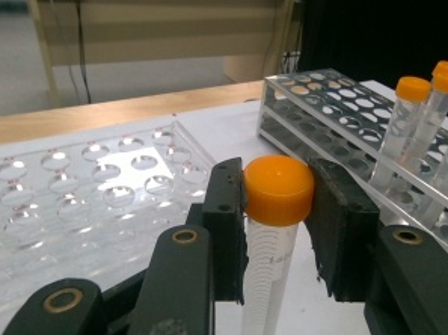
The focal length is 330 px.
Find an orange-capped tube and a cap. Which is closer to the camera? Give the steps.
Orange-capped tube: pixel (278, 177), depth ≈ 9.9 cm
Cap: pixel (414, 86), depth ≈ 22.2 cm
Depths: 9.9 < 22.2
Closer to the camera: orange-capped tube
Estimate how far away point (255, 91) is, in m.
0.549
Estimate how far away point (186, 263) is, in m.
0.061
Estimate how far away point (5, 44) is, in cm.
235.3
